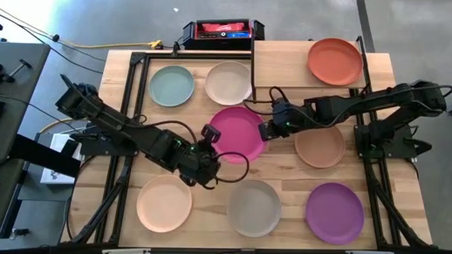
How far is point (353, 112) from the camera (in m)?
0.696
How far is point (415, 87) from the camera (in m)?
0.708
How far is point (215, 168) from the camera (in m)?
0.729
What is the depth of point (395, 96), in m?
0.662
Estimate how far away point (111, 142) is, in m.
0.908
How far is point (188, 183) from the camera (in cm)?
78.5
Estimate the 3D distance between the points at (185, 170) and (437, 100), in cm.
62.4
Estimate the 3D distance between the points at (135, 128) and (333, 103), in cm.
48.8
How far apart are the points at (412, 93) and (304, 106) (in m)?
0.252
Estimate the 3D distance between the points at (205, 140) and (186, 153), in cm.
11.6
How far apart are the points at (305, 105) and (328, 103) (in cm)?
5.9
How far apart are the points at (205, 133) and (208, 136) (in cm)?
1.4
